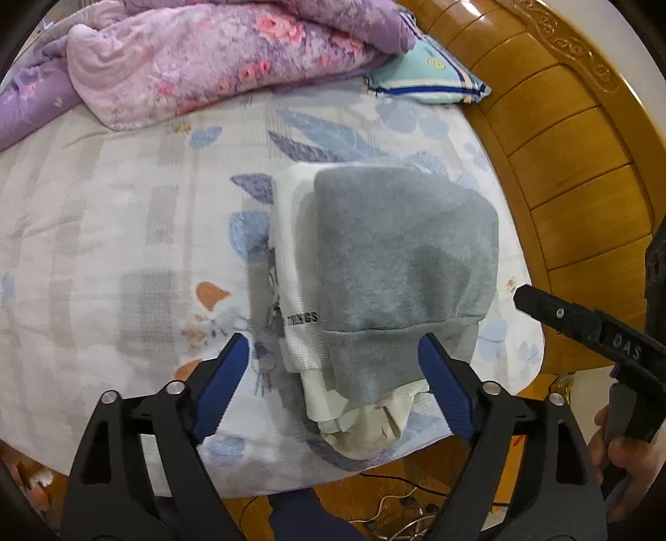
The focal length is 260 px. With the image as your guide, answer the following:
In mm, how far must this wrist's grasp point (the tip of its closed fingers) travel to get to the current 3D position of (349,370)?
78

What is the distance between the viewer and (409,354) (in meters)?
0.20

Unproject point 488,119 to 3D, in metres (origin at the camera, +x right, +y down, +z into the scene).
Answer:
(0.475, -0.450, 0.568)

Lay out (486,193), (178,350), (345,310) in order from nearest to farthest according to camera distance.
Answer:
1. (345,310)
2. (178,350)
3. (486,193)

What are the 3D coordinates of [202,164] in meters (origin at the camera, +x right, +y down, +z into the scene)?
(-0.225, -0.177, 0.372)

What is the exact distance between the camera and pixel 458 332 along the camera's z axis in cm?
22.9

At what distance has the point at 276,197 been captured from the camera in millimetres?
259

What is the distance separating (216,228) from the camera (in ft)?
1.16

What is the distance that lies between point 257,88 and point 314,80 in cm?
13.3

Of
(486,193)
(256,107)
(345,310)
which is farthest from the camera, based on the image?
(486,193)

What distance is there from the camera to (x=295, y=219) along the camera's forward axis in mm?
242

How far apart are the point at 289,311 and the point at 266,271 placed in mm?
141

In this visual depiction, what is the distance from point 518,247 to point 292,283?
2.020 feet

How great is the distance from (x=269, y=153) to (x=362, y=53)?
0.36 meters

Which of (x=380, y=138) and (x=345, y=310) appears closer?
(x=345, y=310)

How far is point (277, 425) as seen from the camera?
0.31 meters

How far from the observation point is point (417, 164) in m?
0.51

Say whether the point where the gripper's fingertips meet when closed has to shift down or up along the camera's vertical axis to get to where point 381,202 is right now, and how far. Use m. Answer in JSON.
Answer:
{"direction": "up", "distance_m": 0.085}

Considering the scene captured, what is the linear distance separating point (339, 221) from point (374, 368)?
12.1 centimetres

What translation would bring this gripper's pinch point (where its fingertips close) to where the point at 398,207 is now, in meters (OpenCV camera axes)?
(0.052, -0.081, 0.061)

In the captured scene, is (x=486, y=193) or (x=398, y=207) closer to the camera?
(x=398, y=207)

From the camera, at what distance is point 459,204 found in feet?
0.72

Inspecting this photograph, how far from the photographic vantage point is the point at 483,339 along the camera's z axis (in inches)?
17.48

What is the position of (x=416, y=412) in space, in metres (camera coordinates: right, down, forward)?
(0.146, 0.252, 0.372)

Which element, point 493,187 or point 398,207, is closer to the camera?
point 398,207

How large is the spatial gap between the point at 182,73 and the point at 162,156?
0.18 m

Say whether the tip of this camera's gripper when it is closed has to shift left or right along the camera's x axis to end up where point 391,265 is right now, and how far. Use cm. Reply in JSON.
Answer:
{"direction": "right", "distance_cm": 4.4}
